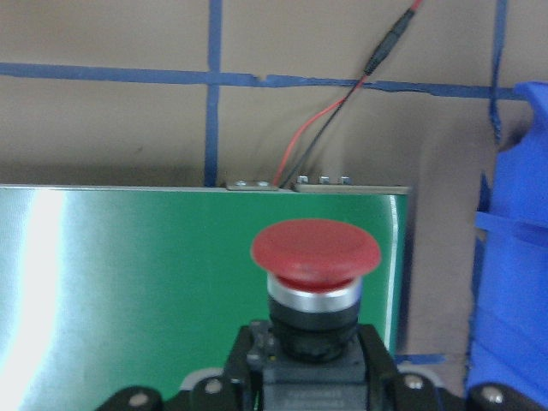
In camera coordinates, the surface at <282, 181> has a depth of 13 inches.
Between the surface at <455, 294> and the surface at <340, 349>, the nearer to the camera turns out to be the surface at <340, 349>.
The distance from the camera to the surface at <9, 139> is 12 inches.
